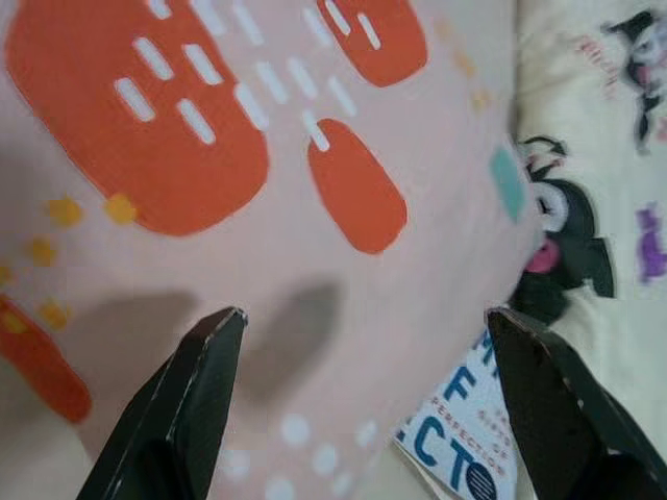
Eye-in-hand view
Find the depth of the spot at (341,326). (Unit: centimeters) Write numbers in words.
sixteen centimetres
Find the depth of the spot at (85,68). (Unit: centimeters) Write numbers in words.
twelve centimetres
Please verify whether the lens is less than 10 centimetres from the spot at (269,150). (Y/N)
N
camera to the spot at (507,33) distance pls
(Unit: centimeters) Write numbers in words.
fifty-five centimetres
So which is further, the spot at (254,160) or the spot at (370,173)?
the spot at (370,173)
